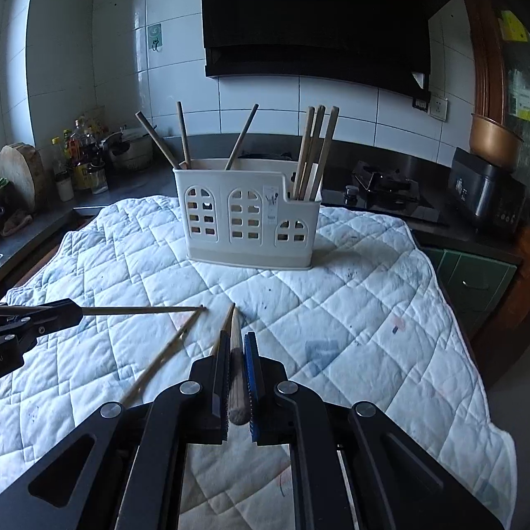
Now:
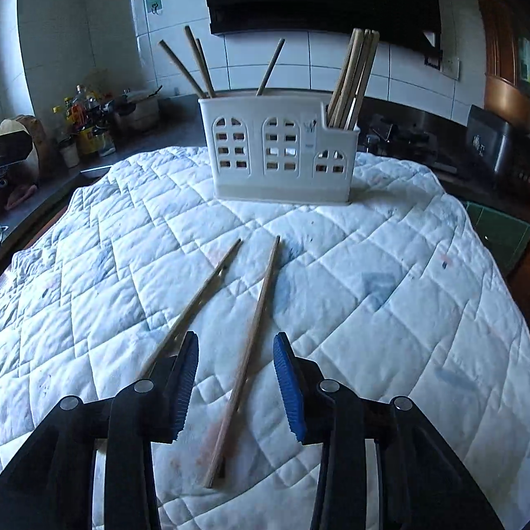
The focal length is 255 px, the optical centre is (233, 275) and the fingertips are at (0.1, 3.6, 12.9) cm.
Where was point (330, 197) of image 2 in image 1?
[291, 262]
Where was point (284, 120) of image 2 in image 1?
[248, 193]
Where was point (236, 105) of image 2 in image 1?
[205, 177]
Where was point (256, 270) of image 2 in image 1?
[210, 335]
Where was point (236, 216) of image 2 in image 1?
[202, 280]
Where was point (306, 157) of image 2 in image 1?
[268, 227]
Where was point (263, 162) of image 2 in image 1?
[229, 230]
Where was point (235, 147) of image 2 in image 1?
[205, 215]
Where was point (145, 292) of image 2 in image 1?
[118, 346]
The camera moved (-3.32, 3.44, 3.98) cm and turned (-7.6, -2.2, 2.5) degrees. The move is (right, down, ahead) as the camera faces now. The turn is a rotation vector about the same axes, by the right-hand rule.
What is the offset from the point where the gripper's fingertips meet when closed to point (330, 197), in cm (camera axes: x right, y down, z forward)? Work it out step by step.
Match in image 1: (291, 262)
Lens distortion: too large to triangulate
Estimated depth ~ 30.8 cm
Right of the camera ~ 12.8 cm
Down from the camera ~ -10.4 cm
From the fingertips = (right, down, depth) - fingertips = (12.8, -10.4, 30.8) - (0.1, 3.6, 12.9) = (12.7, -14.0, 17.9) cm
If I closed now, would that point be between the fingertips? no
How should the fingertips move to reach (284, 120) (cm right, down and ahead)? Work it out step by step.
Match in image 1: (248, 193)
Lens distortion: too large to triangulate
Estimated depth ~ 24.4 cm
Right of the camera ~ 5.8 cm
Down from the camera ~ -17.5 cm
From the fingertips = (right, down, depth) - fingertips = (5.8, -17.5, 24.4) - (0.1, 3.6, 12.9) = (5.7, -21.1, 11.5) cm
If I closed now, would that point be between the fingertips? no
